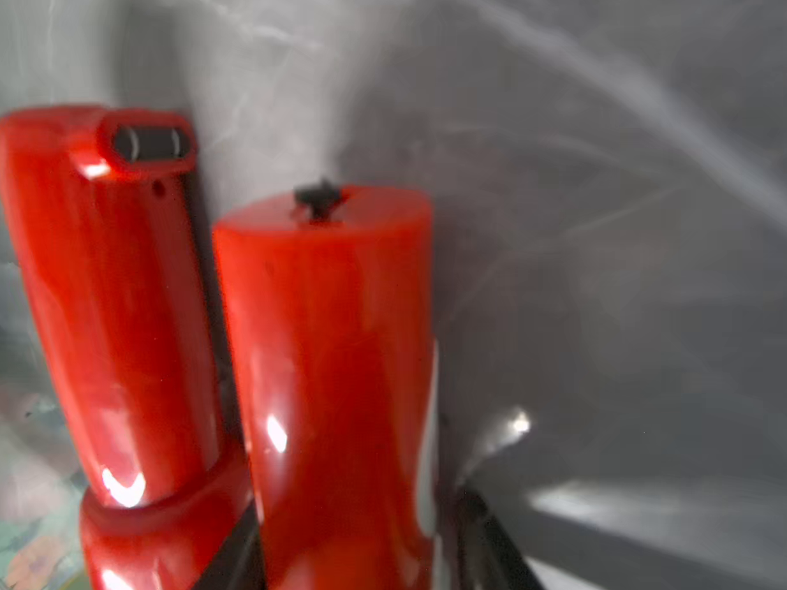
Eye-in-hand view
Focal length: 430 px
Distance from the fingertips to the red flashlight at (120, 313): 6.7 centimeters.
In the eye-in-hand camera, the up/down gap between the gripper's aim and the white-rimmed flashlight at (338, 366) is 5.1 centimeters up.
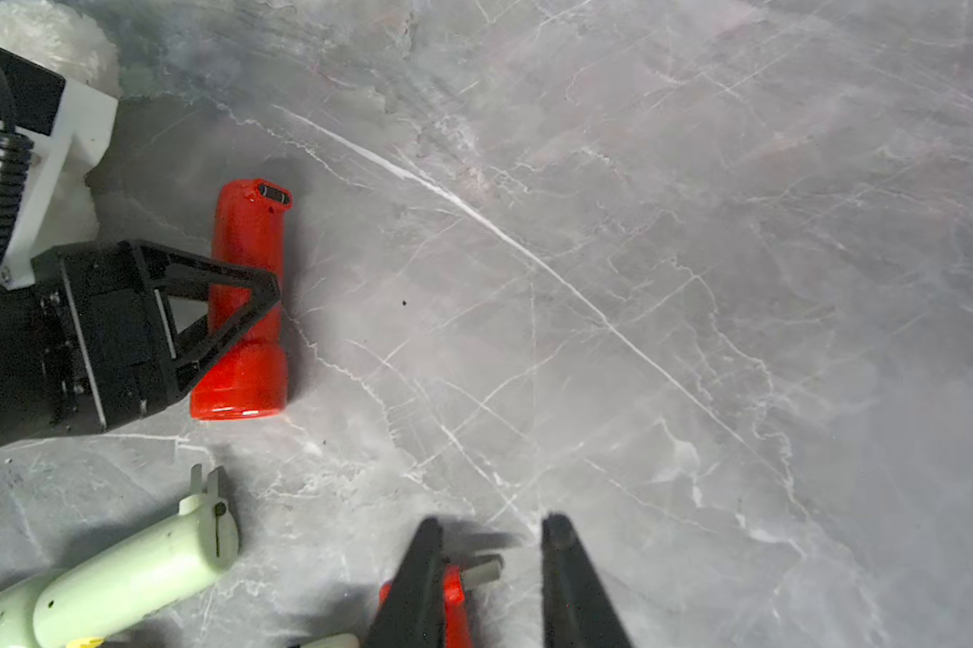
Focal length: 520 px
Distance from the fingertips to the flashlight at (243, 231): 24.2 centimeters.
